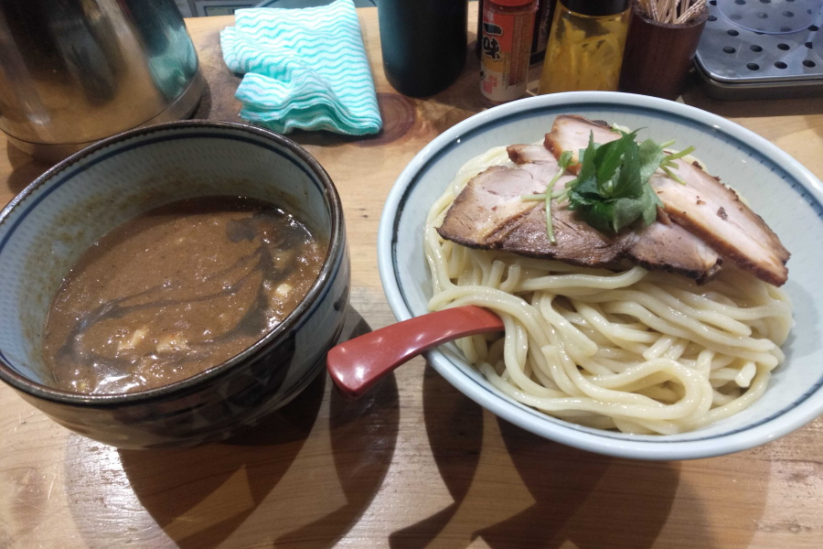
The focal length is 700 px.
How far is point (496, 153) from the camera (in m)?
0.394
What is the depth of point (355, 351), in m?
0.281
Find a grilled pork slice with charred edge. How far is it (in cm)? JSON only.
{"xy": [571, 233], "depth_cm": 32.1}
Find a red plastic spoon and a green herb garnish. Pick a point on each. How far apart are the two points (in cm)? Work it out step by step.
Red plastic spoon: at (400, 345), depth ~ 28.7 cm
Green herb garnish: at (612, 183), depth ~ 31.7 cm
Gap in the image plane ~ 11.9 cm
Depth gap = 31.7 - 28.7 = 3.0 cm
Distance = sqrt(gap in the image plane**2 + depth gap**2) = sqrt(11.9**2 + 3.0**2) = 12.3 cm
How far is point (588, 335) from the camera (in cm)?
33.4
